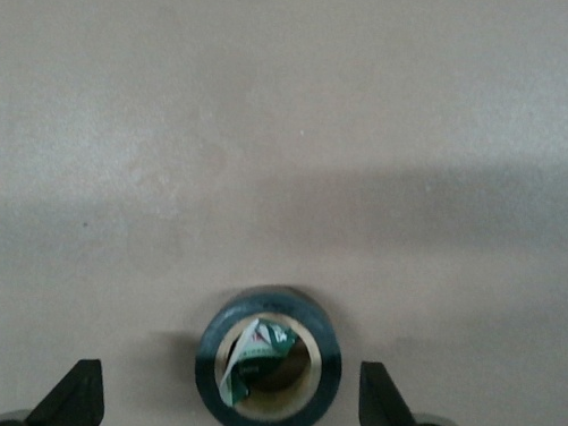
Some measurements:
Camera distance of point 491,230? 16.6 centimeters
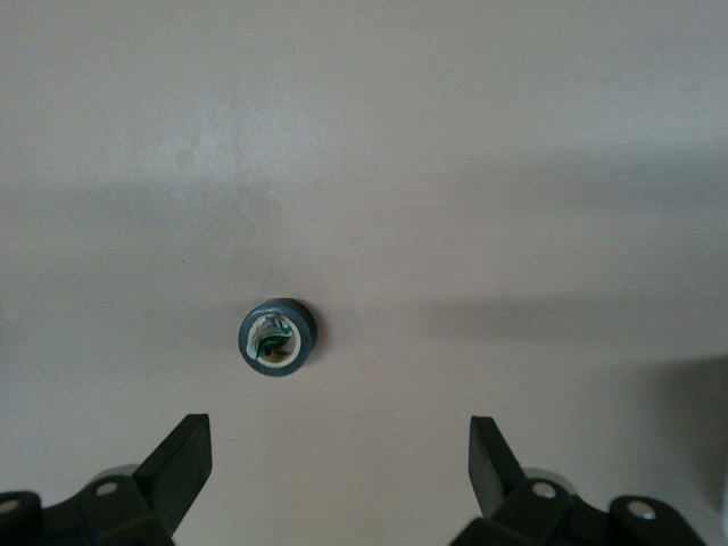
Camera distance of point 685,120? 25.0 centimeters
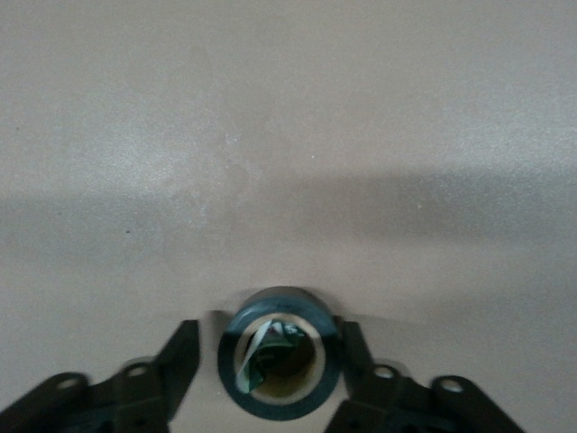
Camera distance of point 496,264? 15.1 centimeters
